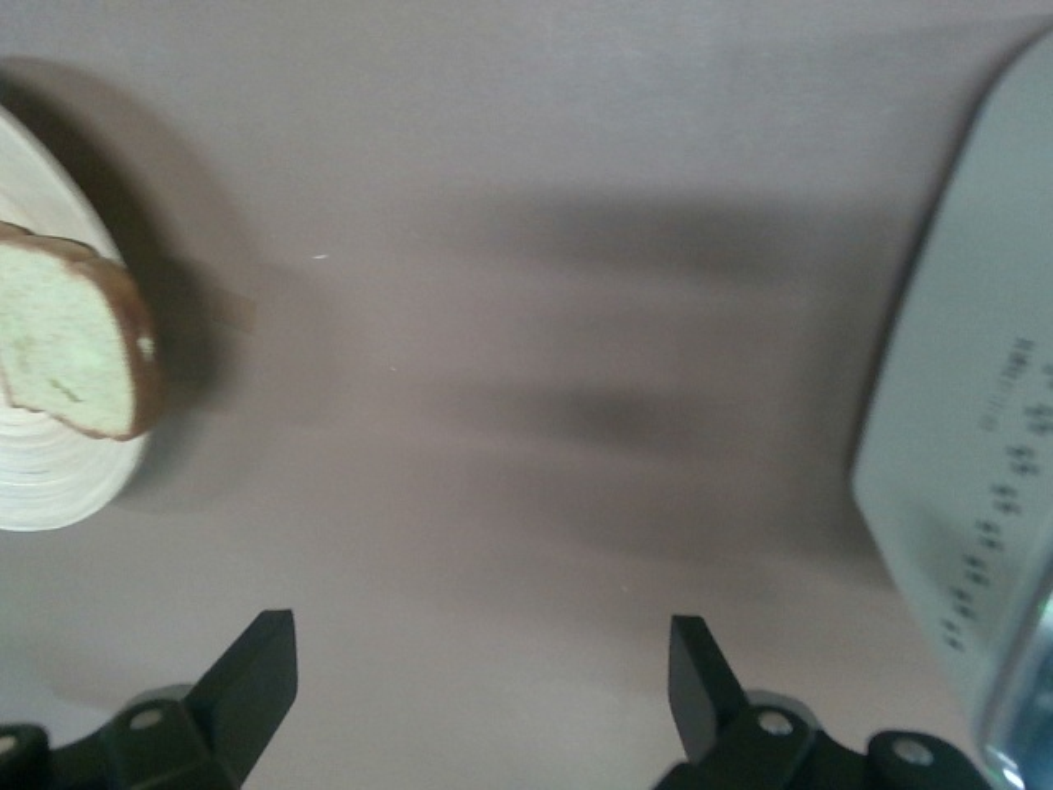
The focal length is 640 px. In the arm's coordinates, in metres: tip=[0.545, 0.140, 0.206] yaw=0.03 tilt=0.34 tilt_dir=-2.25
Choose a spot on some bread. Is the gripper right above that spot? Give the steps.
Bread: at (78, 344)
Where the gripper would land: (593, 368)
Offset right in the picture ≈ -0.291 m
Offset up in the picture ≈ 0.014 m
Picture right, in the arm's axes = (cos(yaw), sin(yaw)) = (cos(0.03), sin(0.03)) = (1.000, 0.030)
Picture up, in the arm's axes = (-sin(yaw), cos(yaw)) = (-0.030, 1.000)
Move = offset right · picture right + offset up · picture up = -0.291 · (1.000, 0.030) + 0.014 · (-0.030, 1.000) = (-0.291, 0.005) m
Target = tip + move = (0.545, 0.140) + (-0.291, 0.005) = (0.254, 0.145) m
Length of the move = √((-0.291)² + 0.005²) = 0.291 m
Lined up (within 0.02 m)? 0.291 ≥ 0.02, so no
